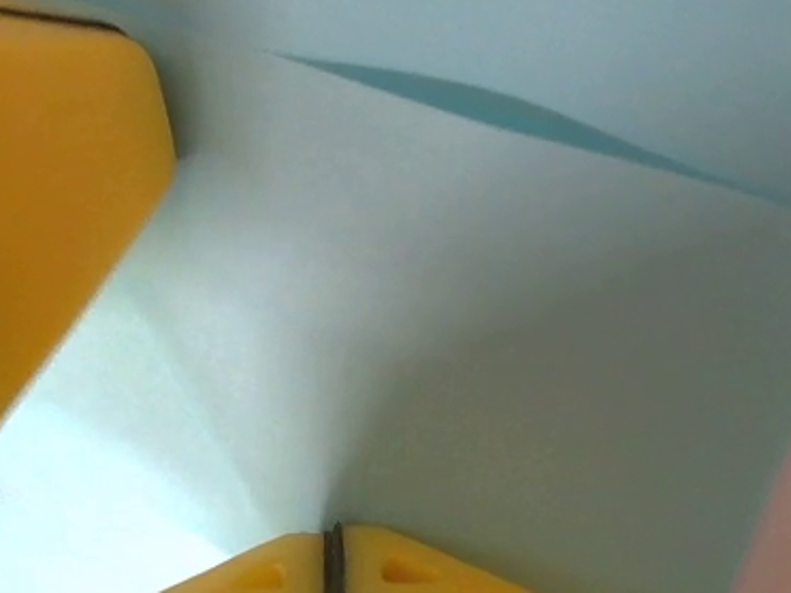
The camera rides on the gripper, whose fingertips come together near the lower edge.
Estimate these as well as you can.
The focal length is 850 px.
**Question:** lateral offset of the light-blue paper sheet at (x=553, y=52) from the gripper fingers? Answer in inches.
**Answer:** Just about 0.7 in to the right.

